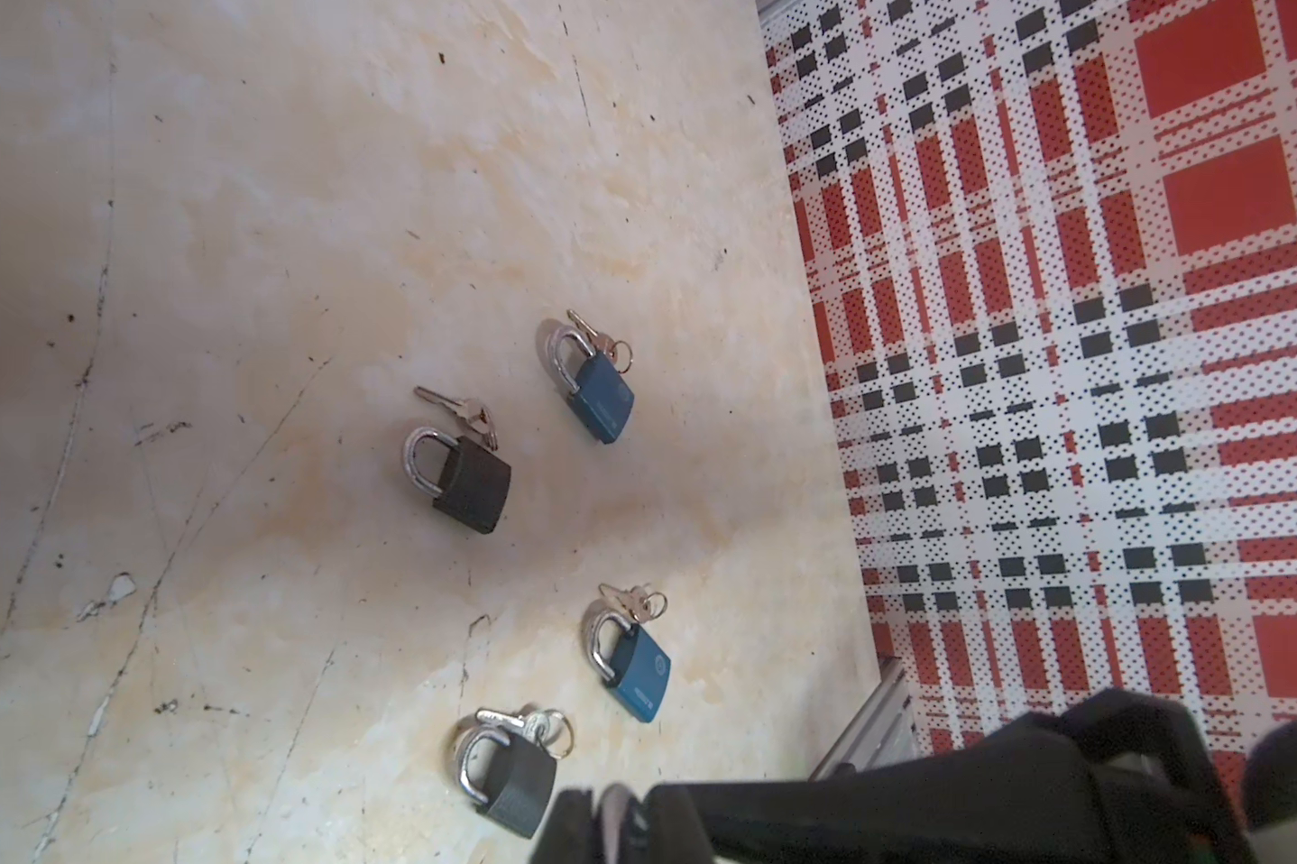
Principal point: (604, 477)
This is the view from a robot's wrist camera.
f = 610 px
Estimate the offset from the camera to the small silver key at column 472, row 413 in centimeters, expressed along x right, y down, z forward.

-6.8, -2.8, 28.1

